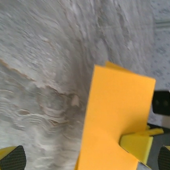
From fingertips to the paper at column 115, row 127, what's the distance in cm?
11.8 cm.
